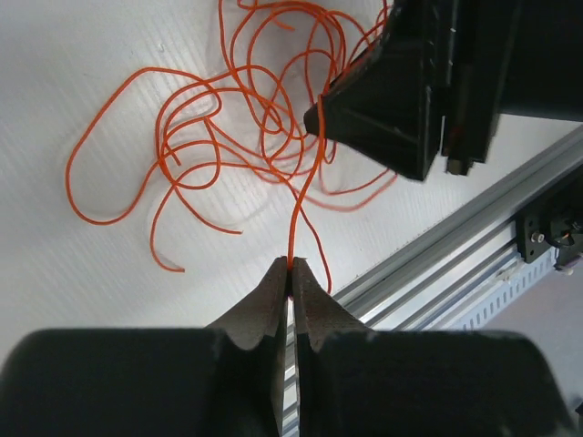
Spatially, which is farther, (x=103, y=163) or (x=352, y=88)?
(x=103, y=163)

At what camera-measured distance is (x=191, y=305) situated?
0.819 ft

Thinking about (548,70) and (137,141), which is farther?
(137,141)

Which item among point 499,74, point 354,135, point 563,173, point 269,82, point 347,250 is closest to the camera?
point 499,74

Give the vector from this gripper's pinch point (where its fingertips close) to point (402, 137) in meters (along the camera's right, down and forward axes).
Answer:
(0.059, -0.061, 0.019)

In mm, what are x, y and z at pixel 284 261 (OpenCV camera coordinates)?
(0, 13, 138)

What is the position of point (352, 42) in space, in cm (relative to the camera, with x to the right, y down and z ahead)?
(4.6, -12.4, 23.1)

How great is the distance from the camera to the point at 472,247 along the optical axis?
36.0 cm

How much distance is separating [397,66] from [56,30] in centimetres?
16.1

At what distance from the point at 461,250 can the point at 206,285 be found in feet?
0.843

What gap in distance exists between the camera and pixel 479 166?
0.324 m

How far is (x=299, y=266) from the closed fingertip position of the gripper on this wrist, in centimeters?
2.2

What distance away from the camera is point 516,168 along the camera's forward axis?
1.152 feet

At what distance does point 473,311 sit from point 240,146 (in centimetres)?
32.8

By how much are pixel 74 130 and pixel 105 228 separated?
0.056m

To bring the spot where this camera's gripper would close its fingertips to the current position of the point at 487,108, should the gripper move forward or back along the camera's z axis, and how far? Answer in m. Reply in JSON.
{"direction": "back", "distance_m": 0.024}

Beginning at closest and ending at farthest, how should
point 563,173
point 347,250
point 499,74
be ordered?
point 499,74 → point 347,250 → point 563,173

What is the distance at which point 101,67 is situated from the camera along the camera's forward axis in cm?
18.2

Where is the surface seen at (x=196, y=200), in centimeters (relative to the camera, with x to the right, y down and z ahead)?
(-5.5, -1.8, 22.5)

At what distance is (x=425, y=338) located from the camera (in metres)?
0.031

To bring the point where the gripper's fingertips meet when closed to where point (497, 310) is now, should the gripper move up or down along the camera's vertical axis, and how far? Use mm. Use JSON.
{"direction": "down", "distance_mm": 80}

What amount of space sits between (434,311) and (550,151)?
0.211 meters

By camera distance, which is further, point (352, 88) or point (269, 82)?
point (269, 82)

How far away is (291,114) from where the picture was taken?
0.759 ft

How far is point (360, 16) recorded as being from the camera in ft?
0.747

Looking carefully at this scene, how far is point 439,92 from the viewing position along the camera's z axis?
0.449ft

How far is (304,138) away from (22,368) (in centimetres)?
22.6
